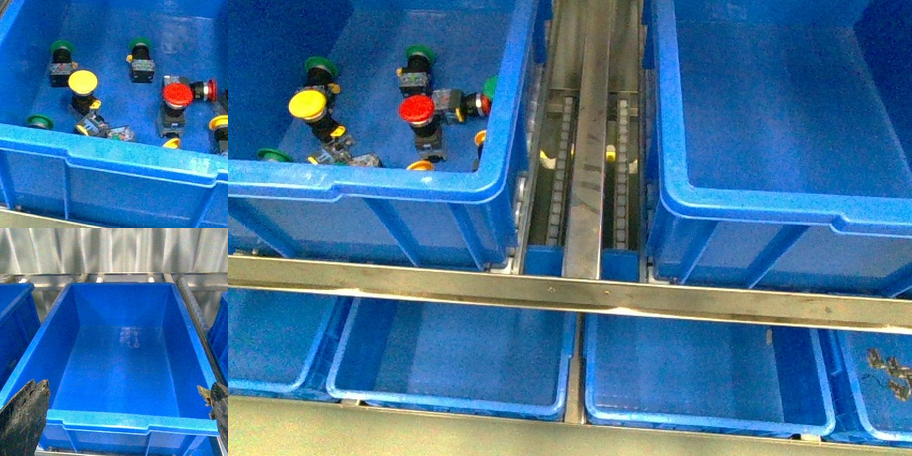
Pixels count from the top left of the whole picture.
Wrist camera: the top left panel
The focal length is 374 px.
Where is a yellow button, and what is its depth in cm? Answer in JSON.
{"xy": [82, 80], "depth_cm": 53.6}
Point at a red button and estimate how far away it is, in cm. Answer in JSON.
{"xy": [175, 94], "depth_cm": 51.9}
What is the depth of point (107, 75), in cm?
61.0
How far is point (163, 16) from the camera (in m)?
0.742
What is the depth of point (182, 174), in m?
0.302
